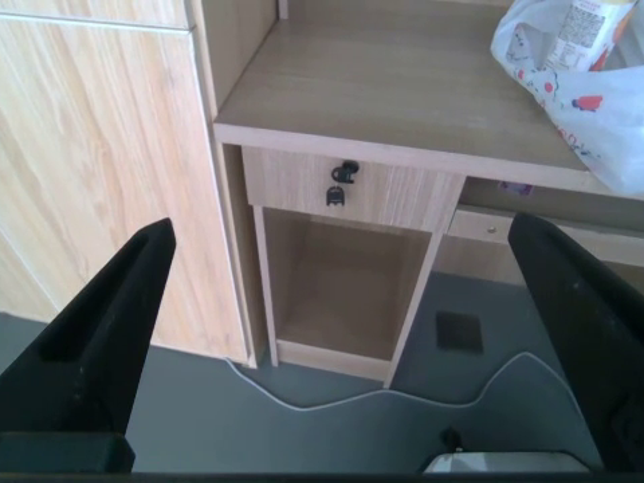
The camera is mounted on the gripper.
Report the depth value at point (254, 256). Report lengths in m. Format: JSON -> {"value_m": 0.777}
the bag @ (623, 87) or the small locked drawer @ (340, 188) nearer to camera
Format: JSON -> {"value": "bag"}
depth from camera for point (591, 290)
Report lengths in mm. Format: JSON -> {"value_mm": 100}
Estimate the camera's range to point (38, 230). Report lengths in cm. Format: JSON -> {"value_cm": 71.4}
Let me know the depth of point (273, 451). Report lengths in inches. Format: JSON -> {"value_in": 36.1}
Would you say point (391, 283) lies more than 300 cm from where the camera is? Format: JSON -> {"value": false}
